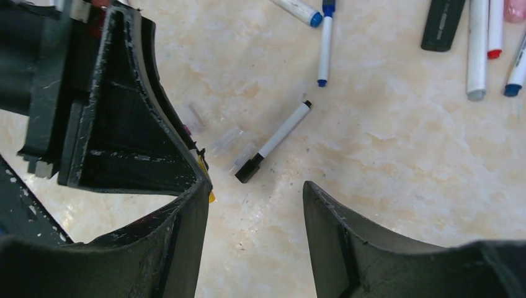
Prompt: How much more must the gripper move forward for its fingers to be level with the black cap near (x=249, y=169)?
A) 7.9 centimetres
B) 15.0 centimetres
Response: A

